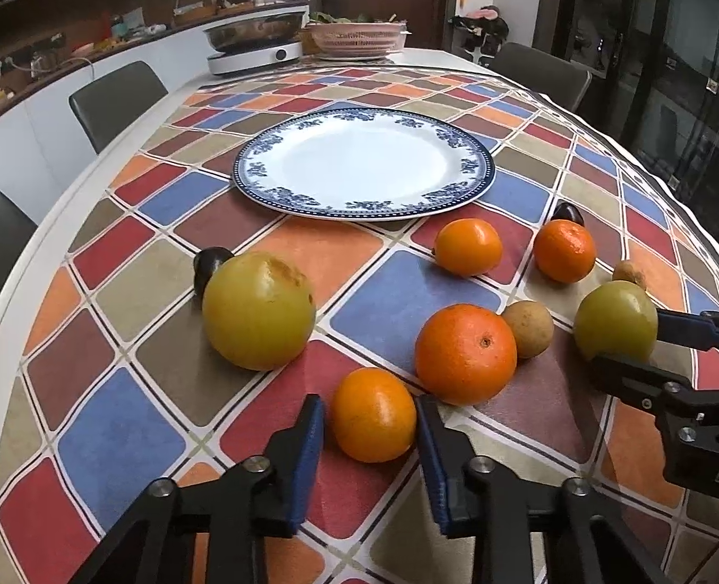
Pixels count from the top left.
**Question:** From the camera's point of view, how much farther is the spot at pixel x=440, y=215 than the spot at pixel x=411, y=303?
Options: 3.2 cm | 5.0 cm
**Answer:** 5.0 cm

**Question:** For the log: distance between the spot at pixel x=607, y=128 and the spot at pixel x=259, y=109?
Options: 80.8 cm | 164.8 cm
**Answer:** 164.8 cm

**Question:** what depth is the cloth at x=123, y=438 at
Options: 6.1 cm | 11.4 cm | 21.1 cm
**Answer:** 11.4 cm

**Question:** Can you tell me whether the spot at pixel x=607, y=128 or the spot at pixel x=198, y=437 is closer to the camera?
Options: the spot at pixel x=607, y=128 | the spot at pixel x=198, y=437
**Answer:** the spot at pixel x=198, y=437

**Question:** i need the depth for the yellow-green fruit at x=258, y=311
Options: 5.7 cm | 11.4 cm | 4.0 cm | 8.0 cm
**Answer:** 11.4 cm

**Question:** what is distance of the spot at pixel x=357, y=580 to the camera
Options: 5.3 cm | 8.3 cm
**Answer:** 8.3 cm

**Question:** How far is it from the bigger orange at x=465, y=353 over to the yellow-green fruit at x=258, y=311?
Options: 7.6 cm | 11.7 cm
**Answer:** 7.6 cm

